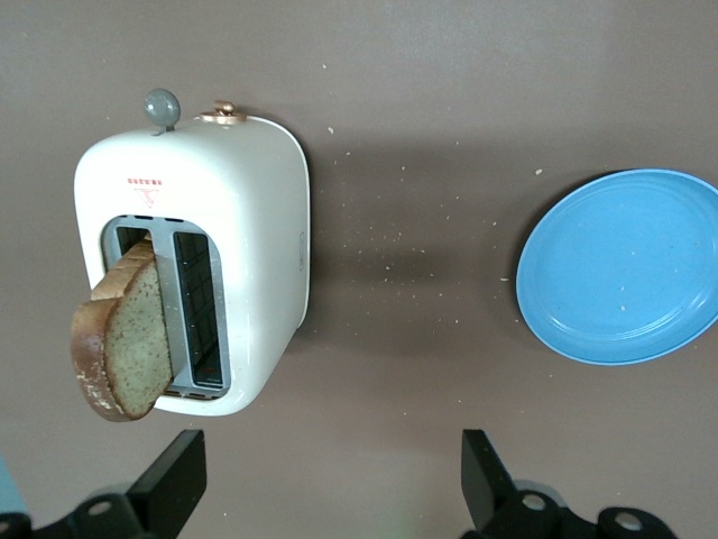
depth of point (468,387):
20 in
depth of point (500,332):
18 in
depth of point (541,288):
17 in
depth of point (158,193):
11 in
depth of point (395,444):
22 in
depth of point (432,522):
24 in
